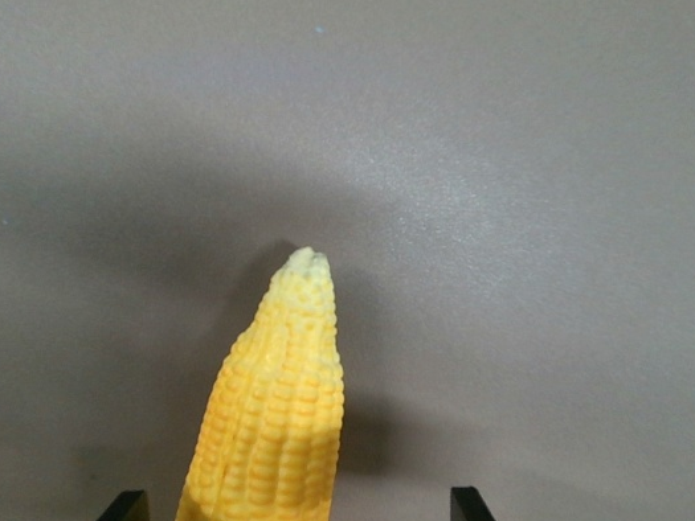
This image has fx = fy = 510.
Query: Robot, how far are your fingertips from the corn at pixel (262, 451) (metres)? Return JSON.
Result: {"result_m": 0.039}
